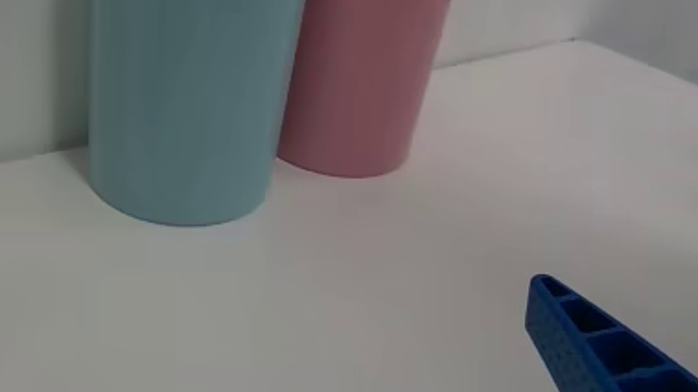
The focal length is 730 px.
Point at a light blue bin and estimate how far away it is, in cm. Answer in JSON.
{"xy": [196, 24], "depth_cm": 46.7}
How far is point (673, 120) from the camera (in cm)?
85.4
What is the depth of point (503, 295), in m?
0.505
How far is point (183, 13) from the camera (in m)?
0.463
